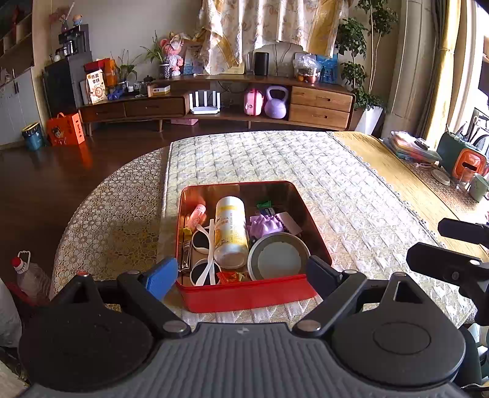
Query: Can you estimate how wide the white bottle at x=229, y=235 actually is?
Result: 41 mm.
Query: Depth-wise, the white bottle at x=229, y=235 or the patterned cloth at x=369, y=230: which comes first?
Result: The white bottle.
